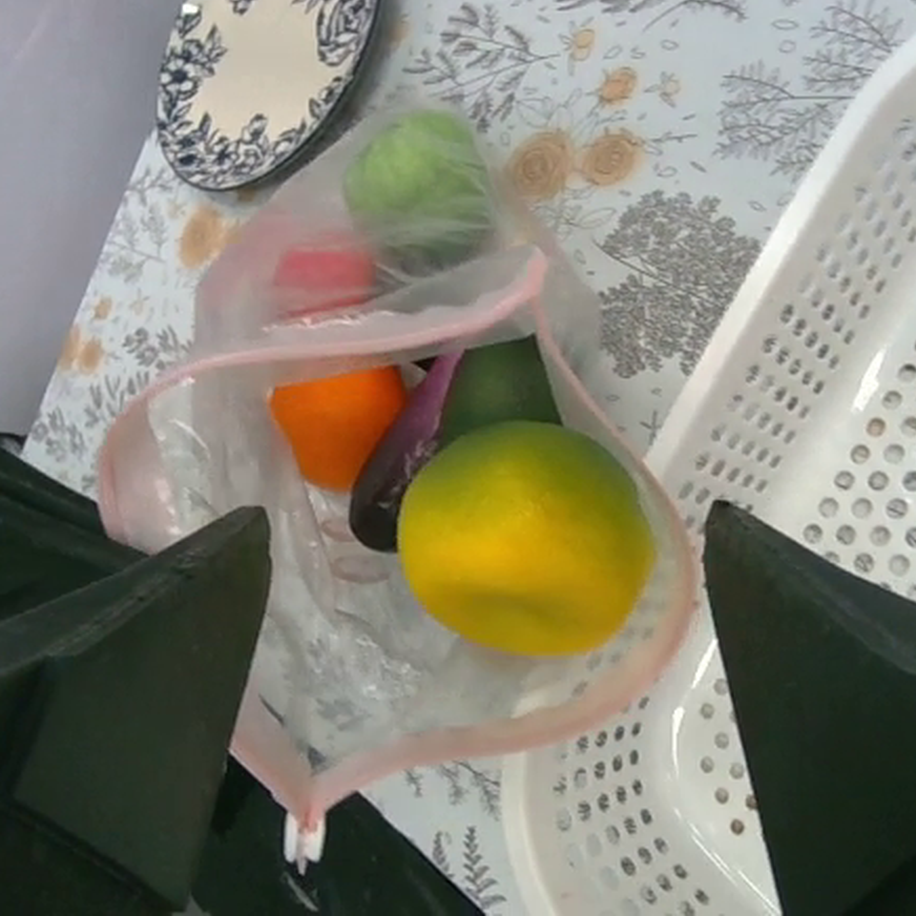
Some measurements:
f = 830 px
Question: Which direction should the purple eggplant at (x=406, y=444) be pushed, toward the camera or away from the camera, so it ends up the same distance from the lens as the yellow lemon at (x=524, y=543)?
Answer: toward the camera

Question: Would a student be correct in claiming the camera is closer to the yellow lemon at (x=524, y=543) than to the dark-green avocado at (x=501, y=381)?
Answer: yes

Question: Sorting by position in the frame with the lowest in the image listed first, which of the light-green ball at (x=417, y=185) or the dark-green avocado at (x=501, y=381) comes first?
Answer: the dark-green avocado

